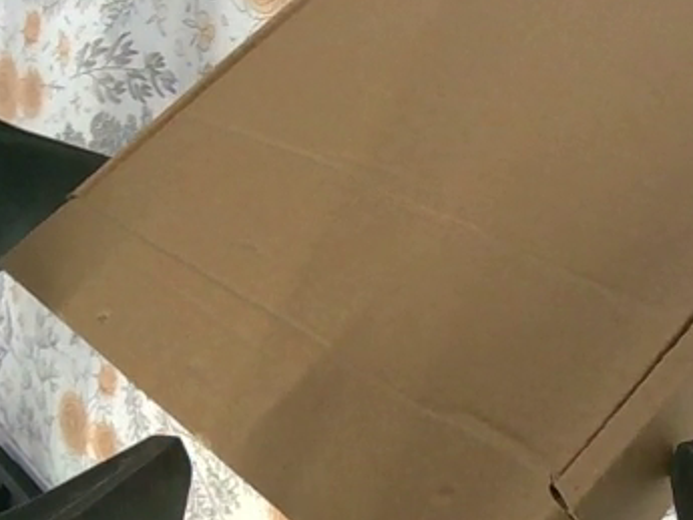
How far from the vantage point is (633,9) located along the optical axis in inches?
8.28

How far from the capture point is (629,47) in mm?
200

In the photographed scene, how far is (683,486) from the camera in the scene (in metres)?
0.136

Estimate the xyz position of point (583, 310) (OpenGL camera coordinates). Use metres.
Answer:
(0.043, -0.009, -0.154)

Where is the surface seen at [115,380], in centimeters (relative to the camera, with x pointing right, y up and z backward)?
(-12.8, -6.9, -49.9)

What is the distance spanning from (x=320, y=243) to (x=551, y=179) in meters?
0.054

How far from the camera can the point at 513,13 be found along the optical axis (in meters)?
0.234

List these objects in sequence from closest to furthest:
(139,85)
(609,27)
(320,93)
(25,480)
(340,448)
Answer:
(340,448)
(609,27)
(320,93)
(139,85)
(25,480)

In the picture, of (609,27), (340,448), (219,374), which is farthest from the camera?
(609,27)

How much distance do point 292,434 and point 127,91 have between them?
351 mm

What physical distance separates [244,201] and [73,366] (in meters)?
0.349

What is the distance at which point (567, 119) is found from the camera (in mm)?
192

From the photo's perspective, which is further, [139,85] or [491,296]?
[139,85]

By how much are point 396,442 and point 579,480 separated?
35 mm

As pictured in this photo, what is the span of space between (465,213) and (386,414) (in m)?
0.051

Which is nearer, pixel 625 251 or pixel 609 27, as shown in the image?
pixel 625 251

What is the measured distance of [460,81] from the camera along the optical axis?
0.728 ft

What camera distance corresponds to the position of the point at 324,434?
162 millimetres

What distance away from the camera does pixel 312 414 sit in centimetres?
16.7

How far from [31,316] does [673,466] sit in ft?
1.662

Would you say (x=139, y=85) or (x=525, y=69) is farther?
(x=139, y=85)

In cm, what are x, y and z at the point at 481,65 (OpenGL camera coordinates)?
(3.5, 4.9, -22.3)

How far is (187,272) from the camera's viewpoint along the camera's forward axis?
8.57 inches
